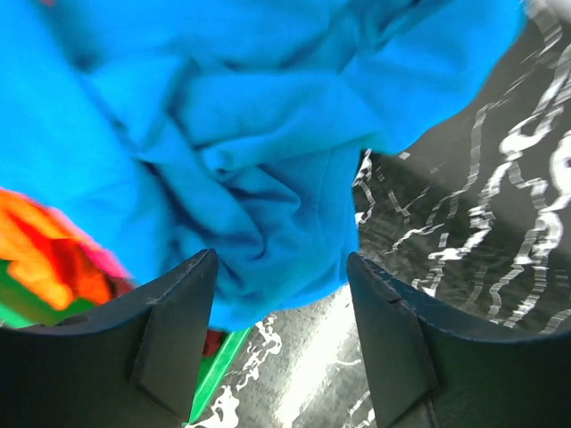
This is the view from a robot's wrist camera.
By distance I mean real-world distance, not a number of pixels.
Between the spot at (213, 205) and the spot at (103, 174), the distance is 4.3 cm.
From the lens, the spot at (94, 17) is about 14.2 cm away.
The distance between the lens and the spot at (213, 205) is 14.3 cm.
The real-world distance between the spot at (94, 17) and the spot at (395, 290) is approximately 15.8 cm.
